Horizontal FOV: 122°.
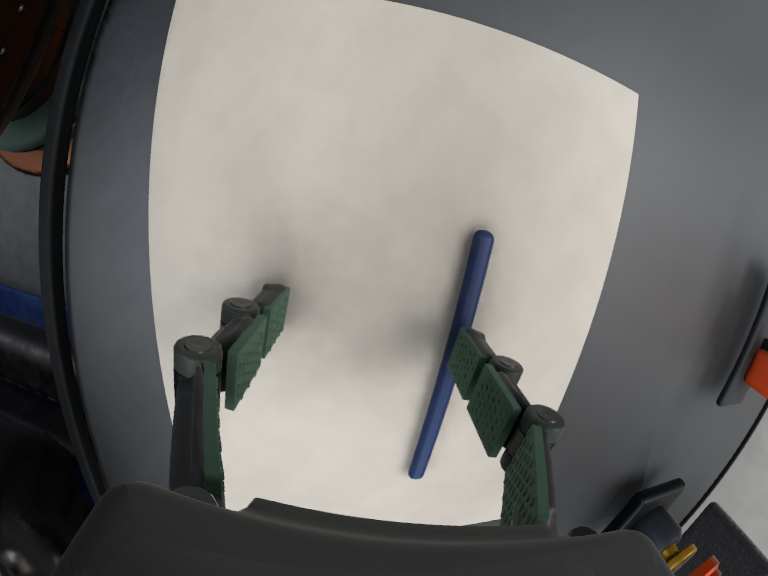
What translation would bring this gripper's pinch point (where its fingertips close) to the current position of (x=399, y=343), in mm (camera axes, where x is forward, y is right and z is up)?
(35, 14, -6)

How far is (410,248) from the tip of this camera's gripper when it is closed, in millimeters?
53

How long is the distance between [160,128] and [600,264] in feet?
0.883

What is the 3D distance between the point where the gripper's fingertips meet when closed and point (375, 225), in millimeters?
58

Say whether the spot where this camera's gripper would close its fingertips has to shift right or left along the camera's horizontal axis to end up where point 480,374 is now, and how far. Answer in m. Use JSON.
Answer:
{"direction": "right", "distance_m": 0.047}

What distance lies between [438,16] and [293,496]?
32.2 centimetres

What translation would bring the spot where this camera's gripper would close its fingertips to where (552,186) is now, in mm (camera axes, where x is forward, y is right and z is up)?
(17, 102, 84)

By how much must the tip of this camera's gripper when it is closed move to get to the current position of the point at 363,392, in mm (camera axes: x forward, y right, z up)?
(42, -7, -37)

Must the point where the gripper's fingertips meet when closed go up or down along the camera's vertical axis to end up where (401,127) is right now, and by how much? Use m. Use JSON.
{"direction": "up", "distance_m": 0.104}

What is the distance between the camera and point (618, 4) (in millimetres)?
152

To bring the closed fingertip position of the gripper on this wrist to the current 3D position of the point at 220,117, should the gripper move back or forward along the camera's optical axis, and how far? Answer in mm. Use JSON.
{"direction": "back", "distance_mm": 21}

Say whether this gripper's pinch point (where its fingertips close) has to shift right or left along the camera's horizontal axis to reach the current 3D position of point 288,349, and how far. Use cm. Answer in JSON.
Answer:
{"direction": "left", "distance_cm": 4.7}

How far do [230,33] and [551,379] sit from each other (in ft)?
0.947

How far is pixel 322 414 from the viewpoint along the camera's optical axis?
21.2 cm

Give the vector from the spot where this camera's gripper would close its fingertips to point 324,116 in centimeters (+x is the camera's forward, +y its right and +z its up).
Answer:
(-1.3, -2.2, 10.7)

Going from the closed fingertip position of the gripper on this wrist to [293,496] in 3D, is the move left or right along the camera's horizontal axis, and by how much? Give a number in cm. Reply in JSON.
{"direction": "left", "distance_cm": 6.2}

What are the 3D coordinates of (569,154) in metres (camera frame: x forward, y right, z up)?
(0.181, 0.107, 0.077)

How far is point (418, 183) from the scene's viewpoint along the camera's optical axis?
6.85 inches

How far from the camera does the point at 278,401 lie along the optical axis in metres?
0.204

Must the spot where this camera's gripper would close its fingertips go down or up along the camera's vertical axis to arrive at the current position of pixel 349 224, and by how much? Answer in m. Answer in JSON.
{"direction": "up", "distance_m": 0.057}
